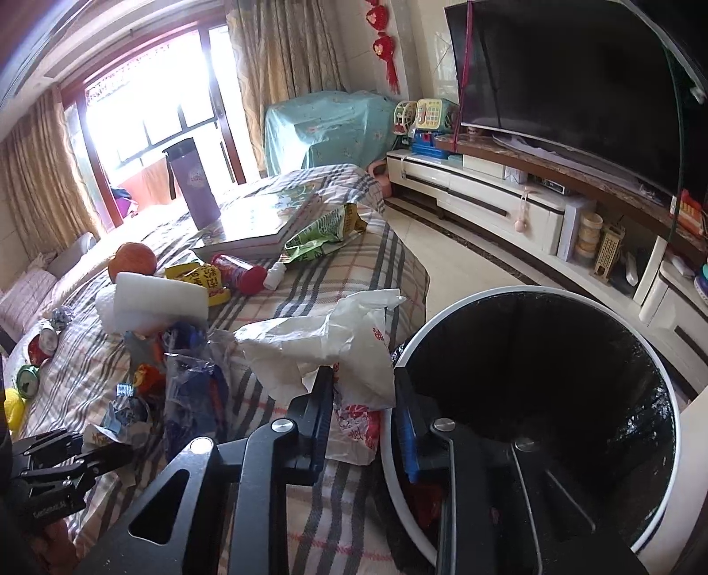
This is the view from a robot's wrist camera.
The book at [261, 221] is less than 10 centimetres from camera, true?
nope
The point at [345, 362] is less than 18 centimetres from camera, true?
yep
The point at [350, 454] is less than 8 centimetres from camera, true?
nope
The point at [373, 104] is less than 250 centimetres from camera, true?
yep
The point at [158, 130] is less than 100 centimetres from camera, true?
nope
